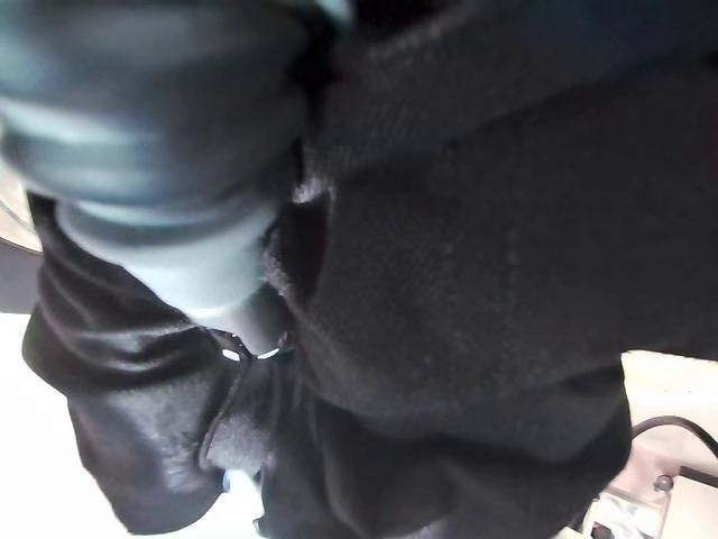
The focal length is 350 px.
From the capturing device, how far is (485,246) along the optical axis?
0.198 ft

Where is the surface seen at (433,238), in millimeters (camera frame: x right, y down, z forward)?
(16, -8, 62)

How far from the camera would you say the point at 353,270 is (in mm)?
65

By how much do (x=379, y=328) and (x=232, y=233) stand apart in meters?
0.03

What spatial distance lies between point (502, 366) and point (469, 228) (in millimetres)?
27

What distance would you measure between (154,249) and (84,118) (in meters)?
0.03

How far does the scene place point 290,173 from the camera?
0.211 feet

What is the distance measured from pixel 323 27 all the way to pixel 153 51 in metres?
0.02

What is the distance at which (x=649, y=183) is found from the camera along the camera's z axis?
54 millimetres

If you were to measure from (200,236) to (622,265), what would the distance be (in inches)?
2.89

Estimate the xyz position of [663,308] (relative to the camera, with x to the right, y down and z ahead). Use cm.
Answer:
(5.5, 0.4, 6.1)

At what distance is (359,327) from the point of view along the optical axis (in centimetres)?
6.7

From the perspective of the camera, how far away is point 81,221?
6.3 cm

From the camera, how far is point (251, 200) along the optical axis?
63 mm

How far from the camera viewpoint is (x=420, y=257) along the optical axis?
0.207ft

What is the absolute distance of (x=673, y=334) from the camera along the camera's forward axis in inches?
2.48

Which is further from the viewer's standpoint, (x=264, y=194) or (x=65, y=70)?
(x=264, y=194)

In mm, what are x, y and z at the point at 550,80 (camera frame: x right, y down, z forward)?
(29, -29, 49)

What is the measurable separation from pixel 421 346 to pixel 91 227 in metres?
0.06
